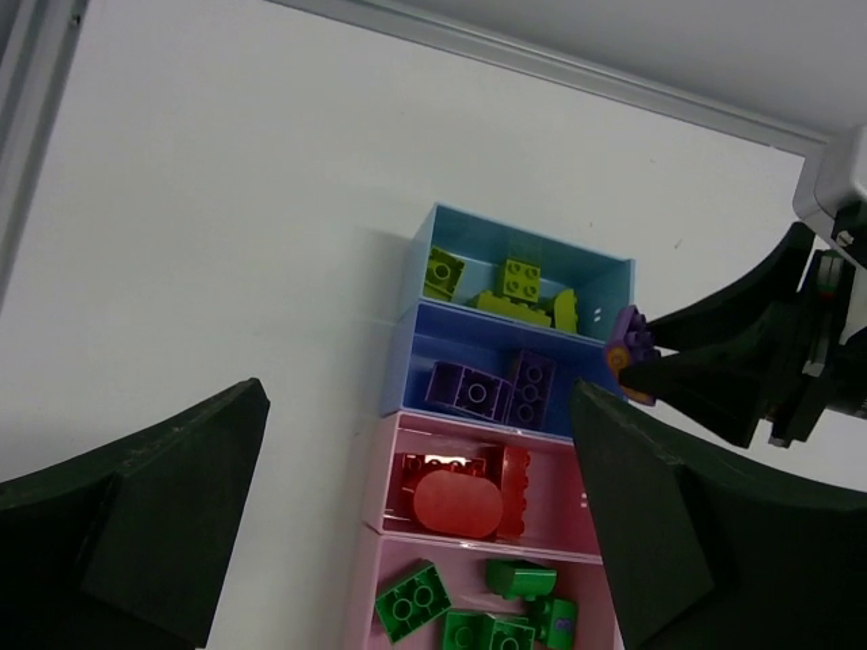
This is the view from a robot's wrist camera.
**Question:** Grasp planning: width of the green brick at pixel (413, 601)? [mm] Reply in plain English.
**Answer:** The green brick at pixel (413, 601) is approximately 47mm in width.

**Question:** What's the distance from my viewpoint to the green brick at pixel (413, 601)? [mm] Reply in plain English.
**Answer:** The distance between the lens and the green brick at pixel (413, 601) is 351mm.

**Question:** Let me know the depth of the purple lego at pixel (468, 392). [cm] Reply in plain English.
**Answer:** The depth of the purple lego at pixel (468, 392) is 37.9cm.

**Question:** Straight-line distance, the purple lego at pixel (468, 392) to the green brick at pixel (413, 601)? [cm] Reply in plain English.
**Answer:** The actual distance between the purple lego at pixel (468, 392) and the green brick at pixel (413, 601) is close to 14.4cm.

